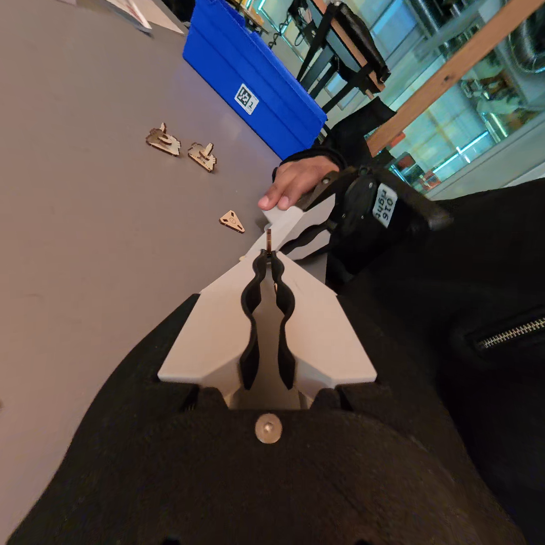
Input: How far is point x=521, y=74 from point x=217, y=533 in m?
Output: Estimated: 4.819 m.
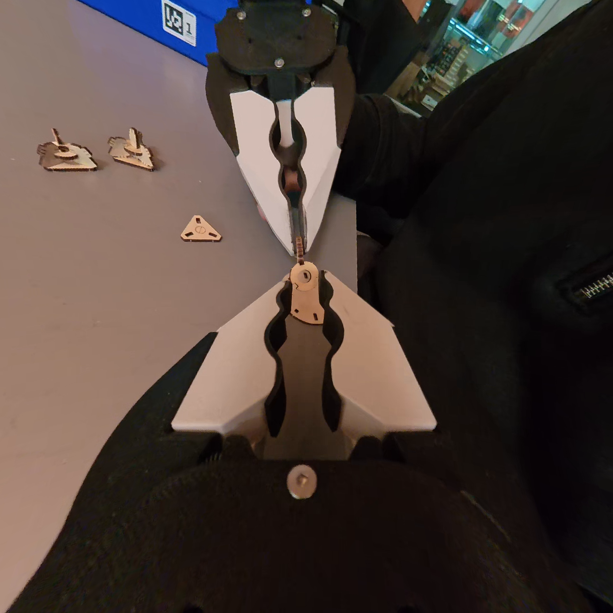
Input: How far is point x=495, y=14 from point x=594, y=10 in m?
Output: Estimated: 5.580 m.
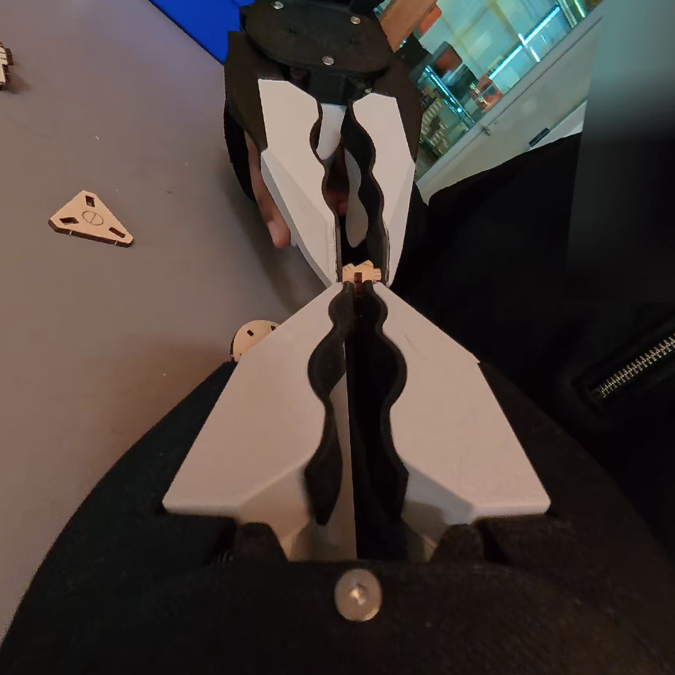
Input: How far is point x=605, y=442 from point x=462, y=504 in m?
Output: Estimated: 0.184 m.
